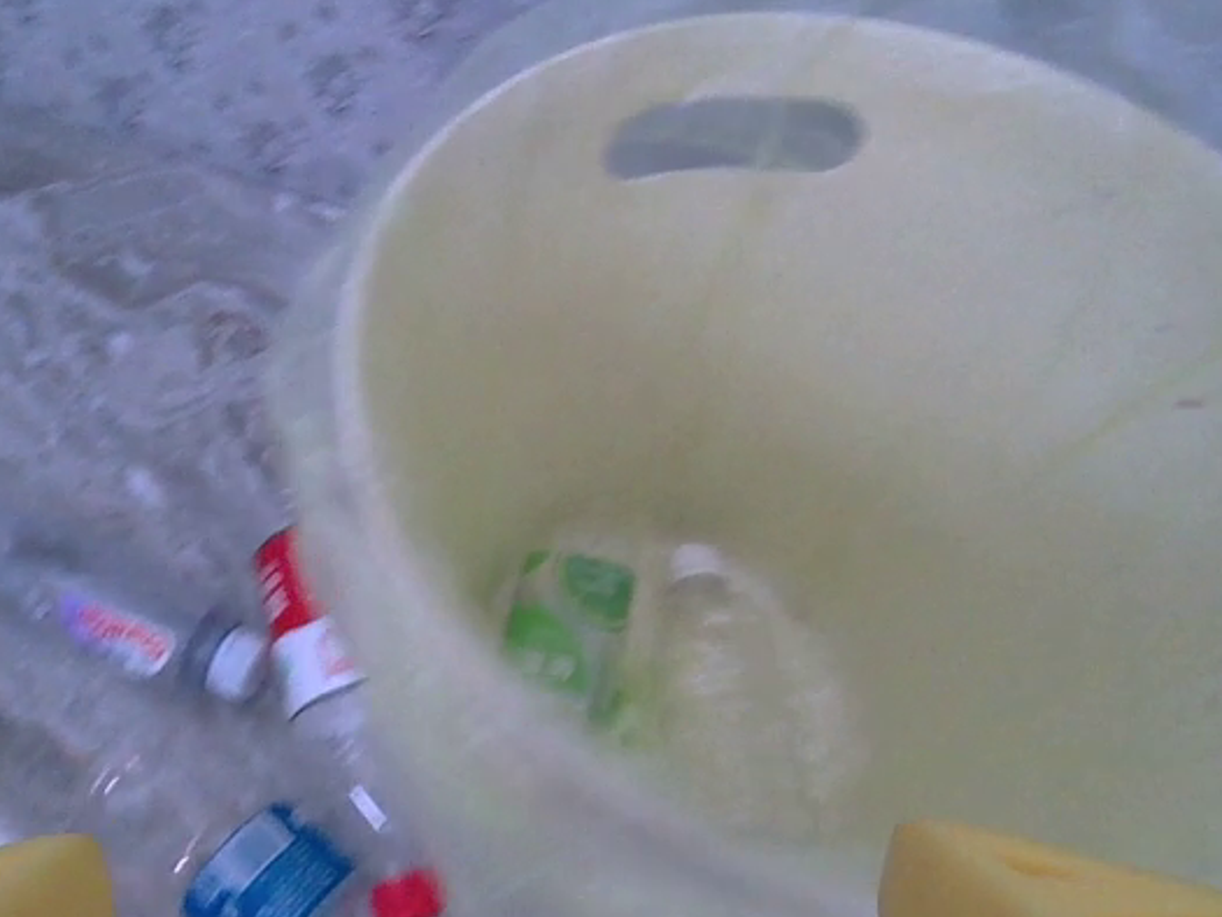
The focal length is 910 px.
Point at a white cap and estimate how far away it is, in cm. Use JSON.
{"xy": [238, 664], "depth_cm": 43.7}
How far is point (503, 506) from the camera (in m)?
0.43
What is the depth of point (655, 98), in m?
0.28
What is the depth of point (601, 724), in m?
0.44
